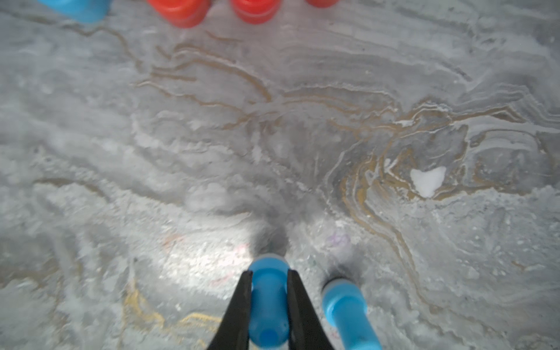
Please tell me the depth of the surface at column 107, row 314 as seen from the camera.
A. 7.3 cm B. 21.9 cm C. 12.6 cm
C

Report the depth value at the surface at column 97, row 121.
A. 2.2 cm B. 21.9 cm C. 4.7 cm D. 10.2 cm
D

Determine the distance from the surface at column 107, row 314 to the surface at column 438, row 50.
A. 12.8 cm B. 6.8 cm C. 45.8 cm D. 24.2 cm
D

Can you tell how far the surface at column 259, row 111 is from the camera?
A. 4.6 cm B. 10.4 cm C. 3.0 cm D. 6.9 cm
B

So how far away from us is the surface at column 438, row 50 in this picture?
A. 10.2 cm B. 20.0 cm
A

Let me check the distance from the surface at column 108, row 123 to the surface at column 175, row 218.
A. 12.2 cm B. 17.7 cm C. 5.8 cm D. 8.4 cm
C

